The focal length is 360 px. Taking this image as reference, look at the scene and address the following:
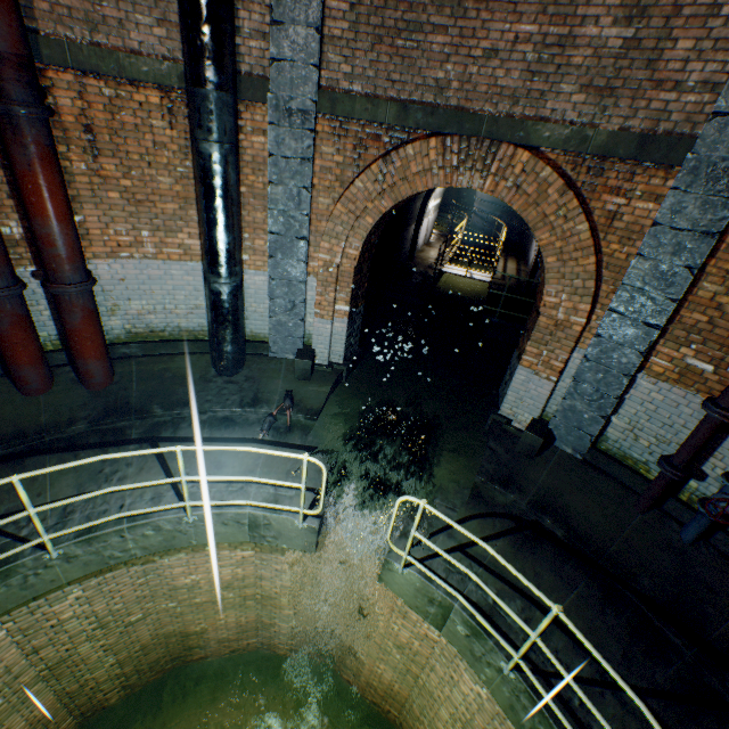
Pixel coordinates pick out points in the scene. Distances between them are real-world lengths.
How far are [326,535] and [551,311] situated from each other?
4.85 metres

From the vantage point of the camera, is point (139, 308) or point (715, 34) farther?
point (139, 308)

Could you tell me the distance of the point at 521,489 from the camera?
18.8 ft

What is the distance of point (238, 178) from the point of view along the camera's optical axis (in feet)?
18.2

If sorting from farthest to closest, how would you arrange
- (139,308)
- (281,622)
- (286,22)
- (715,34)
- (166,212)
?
(281,622)
(139,308)
(166,212)
(286,22)
(715,34)

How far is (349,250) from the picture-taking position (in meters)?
6.45

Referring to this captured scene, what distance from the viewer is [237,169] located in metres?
5.43

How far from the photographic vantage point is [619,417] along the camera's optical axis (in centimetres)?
559

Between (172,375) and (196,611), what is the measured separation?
4.22 metres

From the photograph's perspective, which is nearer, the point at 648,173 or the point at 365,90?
the point at 648,173

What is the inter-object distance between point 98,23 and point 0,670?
8.39 m

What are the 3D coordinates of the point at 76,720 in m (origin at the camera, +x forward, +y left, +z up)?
(6.36, 5.01, -6.21)

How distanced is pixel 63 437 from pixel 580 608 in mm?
7460

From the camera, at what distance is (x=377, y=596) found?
222 inches

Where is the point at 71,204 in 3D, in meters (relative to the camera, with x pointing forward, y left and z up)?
(5.01, 4.03, 2.20)

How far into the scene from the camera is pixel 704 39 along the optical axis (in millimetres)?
3908

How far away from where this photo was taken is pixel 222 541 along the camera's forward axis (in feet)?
17.0

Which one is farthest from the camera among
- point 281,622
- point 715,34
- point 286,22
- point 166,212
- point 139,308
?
point 281,622

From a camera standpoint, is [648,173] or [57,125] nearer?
[648,173]

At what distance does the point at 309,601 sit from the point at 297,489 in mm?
2655

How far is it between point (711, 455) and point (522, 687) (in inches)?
150

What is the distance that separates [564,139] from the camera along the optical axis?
15.6ft

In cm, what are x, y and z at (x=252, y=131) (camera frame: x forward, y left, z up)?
(552, 170, 352)
